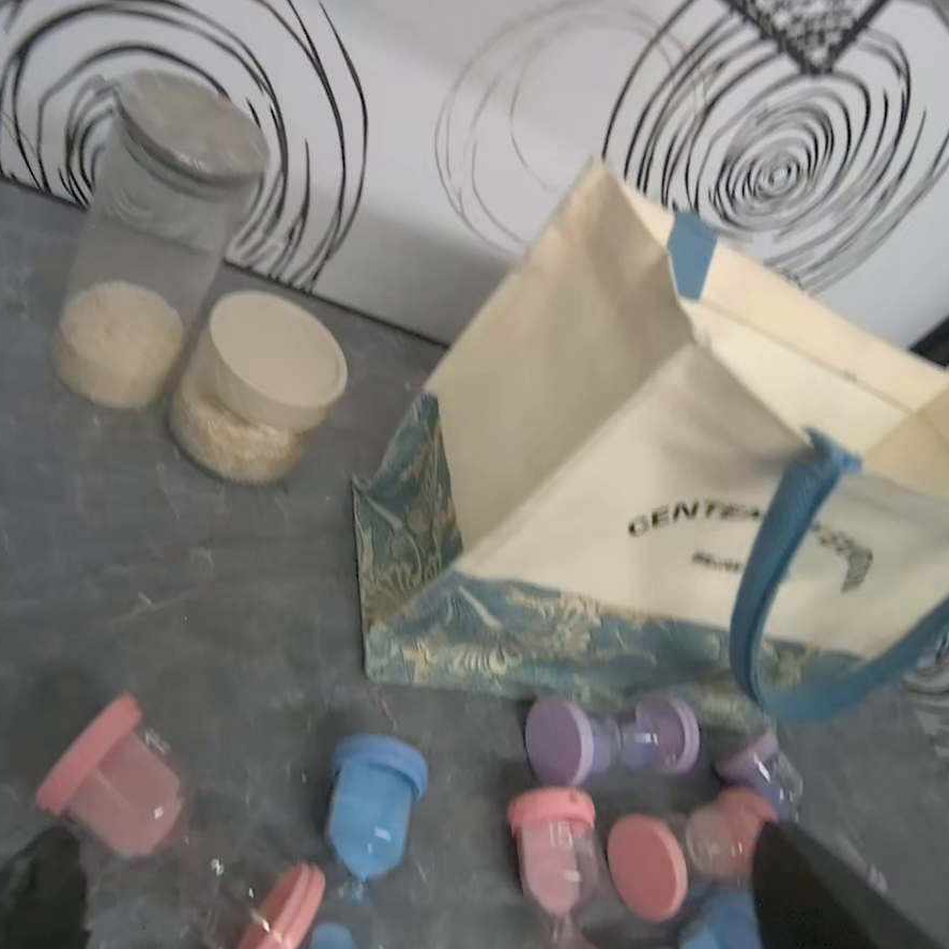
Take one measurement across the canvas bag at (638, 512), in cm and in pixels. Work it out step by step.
Real span ≈ 29.5 cm
Edge pixels: (427, 383), (901, 672)
Apparent span = √((901 − 427)² + (672 − 383)²) = 555 px
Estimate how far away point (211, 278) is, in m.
0.366
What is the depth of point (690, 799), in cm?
44.4
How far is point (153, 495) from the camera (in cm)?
37.4
